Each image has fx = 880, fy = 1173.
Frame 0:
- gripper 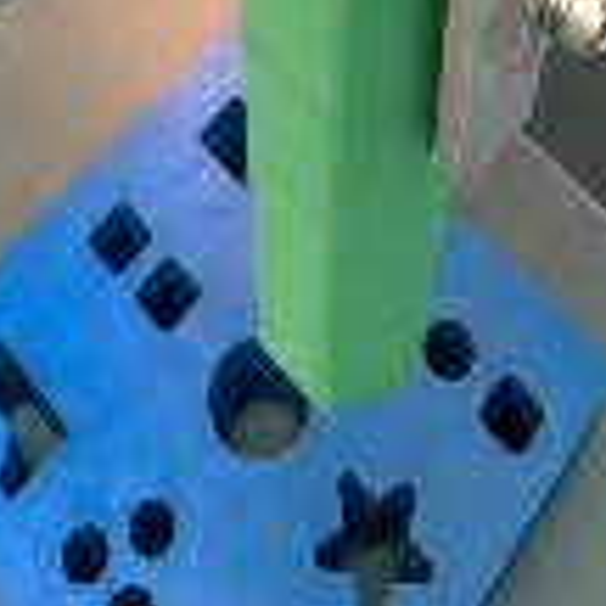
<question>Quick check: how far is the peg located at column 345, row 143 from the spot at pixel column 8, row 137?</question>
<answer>Roughly 15.4 inches in a straight line.</answer>
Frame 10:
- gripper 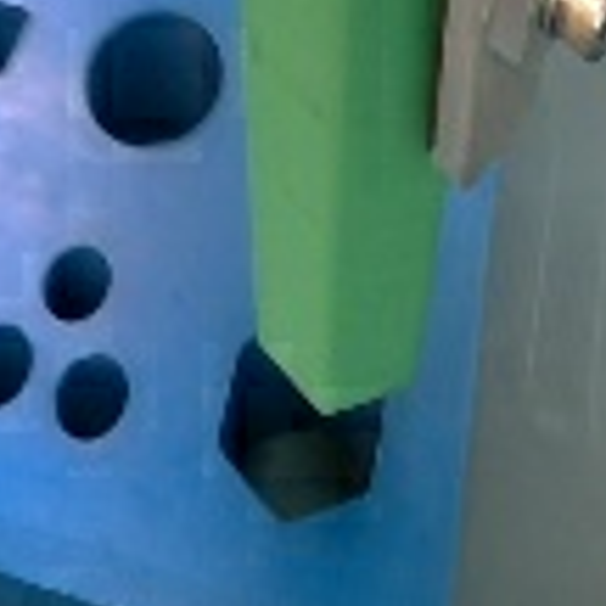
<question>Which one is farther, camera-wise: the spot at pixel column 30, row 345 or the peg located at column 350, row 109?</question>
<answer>Probably the spot at pixel column 30, row 345.</answer>
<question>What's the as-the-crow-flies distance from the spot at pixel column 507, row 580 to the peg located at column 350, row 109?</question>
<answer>roughly 6.6 inches</answer>
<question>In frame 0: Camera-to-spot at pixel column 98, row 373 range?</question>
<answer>Around 14.7 inches.</answer>
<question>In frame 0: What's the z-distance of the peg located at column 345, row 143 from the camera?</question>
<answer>Somewhere near 5.0 inches.</answer>
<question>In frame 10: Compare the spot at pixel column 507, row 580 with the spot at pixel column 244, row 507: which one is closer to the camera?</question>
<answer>The spot at pixel column 244, row 507 is closer.</answer>
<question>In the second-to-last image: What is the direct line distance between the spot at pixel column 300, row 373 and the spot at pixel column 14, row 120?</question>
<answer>Around 14.0 inches, point to point.</answer>
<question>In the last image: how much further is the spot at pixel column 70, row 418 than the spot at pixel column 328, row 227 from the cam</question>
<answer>Roughly 3.6 inches.</answer>
